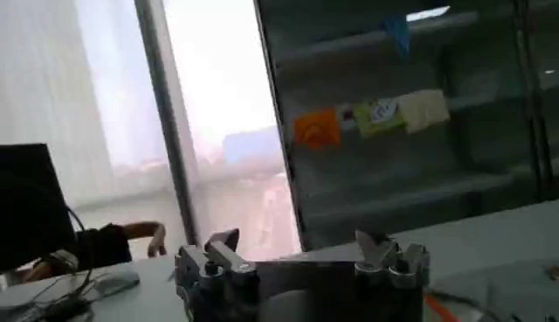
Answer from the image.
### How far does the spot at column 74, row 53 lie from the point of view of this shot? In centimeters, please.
179 cm.

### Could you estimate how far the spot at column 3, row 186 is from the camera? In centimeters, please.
74 cm.

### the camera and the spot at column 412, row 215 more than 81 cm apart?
Yes.

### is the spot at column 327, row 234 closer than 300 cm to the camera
Yes.

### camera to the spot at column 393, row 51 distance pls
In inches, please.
60 in.

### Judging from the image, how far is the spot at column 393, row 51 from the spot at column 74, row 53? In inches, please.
75 in.

